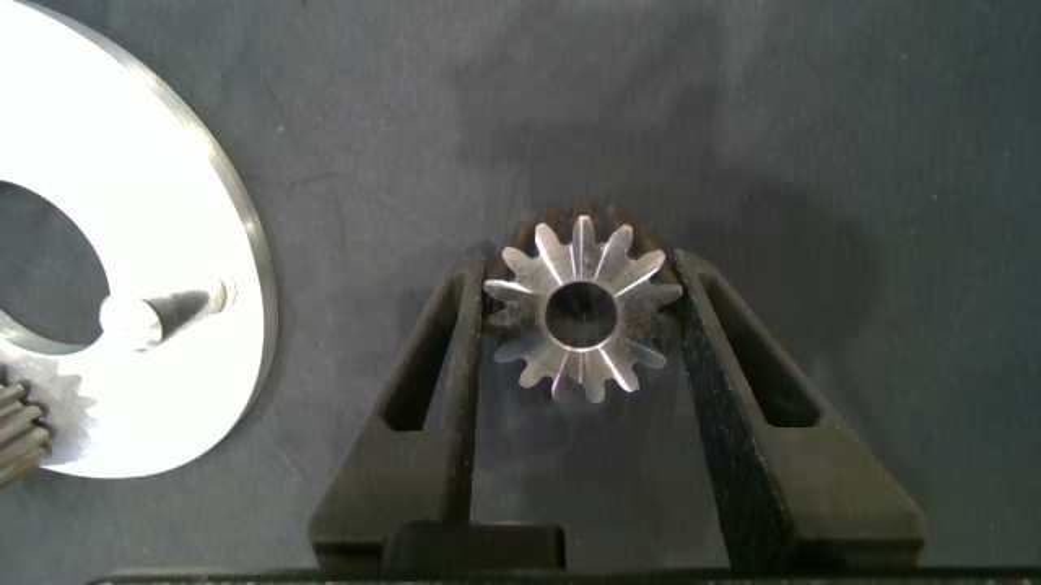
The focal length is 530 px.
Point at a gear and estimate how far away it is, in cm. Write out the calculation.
Position in the image: (583, 299)
Edges: (558, 399), (595, 234)
Size in pixels = sqrt((595 - 558)**2 + (399 - 234)**2) = 169 px
Physical size ~ 3.9 cm
Distance = focal length * physical size / size in pixels = 530 * 3.9 / 169 = 12.2 cm
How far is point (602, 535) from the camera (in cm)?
16.3
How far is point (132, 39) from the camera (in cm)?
12.7
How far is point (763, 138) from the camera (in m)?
0.12
